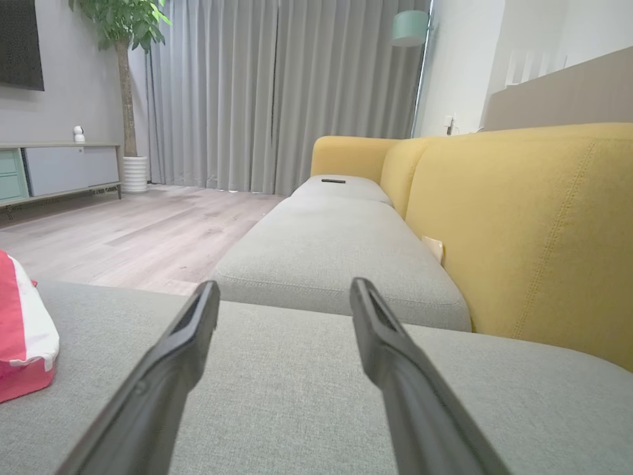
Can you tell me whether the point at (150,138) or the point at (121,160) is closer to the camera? The point at (121,160)
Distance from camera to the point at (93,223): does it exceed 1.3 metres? Yes
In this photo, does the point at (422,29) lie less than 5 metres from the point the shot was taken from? Yes
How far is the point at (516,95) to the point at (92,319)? 1.66 metres
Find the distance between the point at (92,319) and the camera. 0.37 metres
